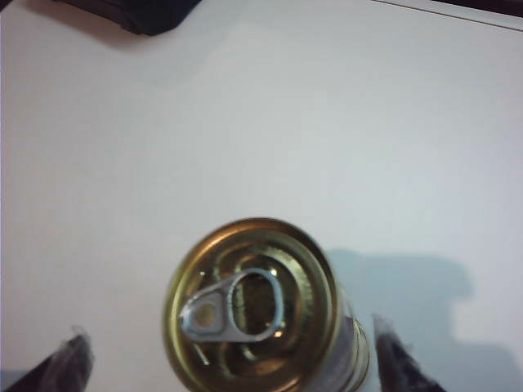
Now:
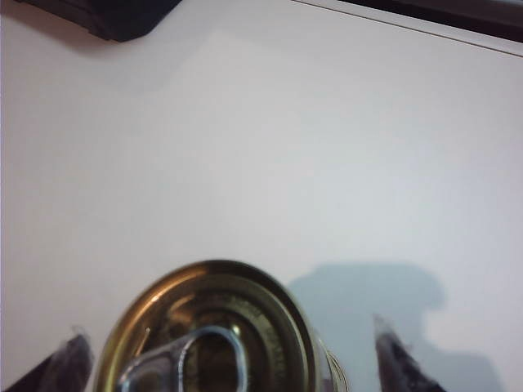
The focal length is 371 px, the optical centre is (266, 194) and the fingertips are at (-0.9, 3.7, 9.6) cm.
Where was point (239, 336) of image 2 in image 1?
[275, 275]
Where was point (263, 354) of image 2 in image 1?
[295, 288]
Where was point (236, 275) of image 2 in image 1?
[272, 230]
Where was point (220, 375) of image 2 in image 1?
[261, 303]
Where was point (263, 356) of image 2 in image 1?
[295, 290]
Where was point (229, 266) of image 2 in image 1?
[267, 223]
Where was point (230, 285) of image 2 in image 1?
[267, 237]
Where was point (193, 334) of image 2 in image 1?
[238, 274]
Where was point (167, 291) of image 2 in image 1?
[219, 242]
